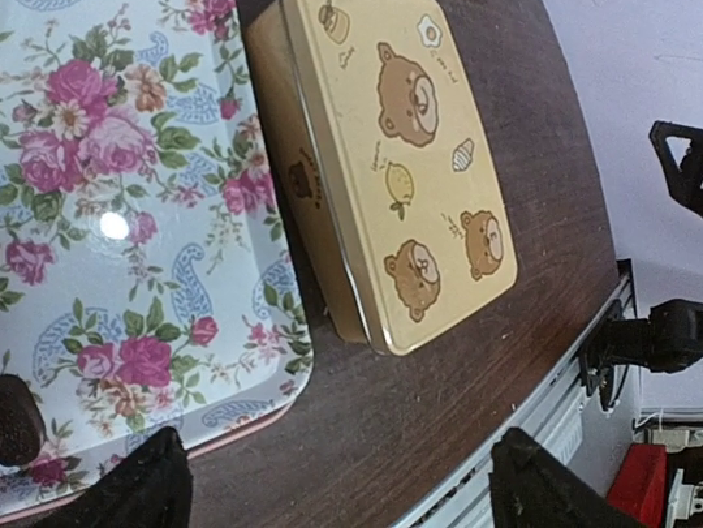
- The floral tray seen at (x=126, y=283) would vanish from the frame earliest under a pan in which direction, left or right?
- right
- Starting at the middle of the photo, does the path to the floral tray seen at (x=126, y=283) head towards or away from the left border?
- towards
